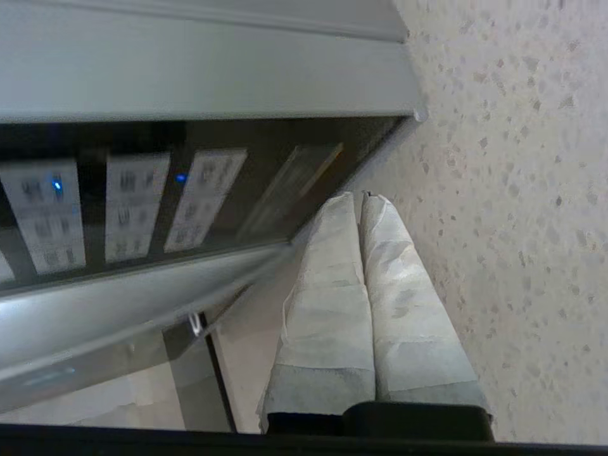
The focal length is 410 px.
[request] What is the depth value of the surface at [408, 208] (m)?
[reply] 0.204 metres.
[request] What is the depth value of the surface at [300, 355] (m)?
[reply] 0.079 metres.
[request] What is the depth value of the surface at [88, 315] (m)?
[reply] 0.170 metres.
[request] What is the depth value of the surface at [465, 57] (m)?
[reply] 0.166 metres.
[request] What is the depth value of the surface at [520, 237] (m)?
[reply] 0.155 metres.
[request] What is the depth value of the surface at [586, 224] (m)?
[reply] 0.133 metres.
